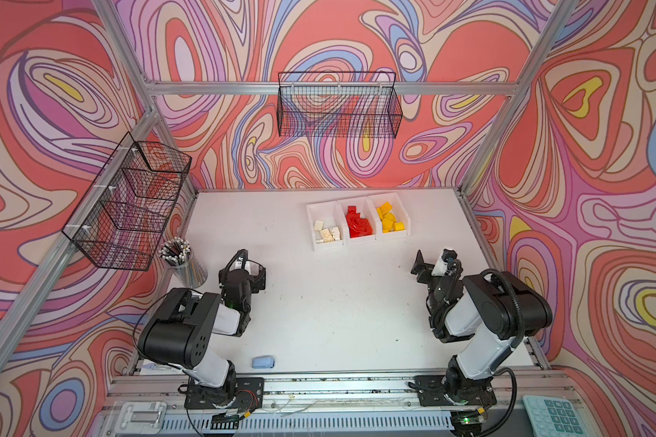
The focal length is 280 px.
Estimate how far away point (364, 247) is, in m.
1.032
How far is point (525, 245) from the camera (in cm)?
91.5
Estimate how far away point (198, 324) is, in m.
0.473
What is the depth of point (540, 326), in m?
0.490
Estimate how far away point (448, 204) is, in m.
1.233
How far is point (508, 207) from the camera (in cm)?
100.3
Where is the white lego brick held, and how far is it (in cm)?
(327, 236), 106.4 cm
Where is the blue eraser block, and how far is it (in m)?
(257, 362), 0.783 m
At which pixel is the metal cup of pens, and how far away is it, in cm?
(176, 253), 85.4 cm
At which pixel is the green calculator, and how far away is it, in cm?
(548, 416), 69.9 cm
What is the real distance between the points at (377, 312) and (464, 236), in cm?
49.2
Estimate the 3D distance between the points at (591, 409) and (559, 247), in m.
0.402
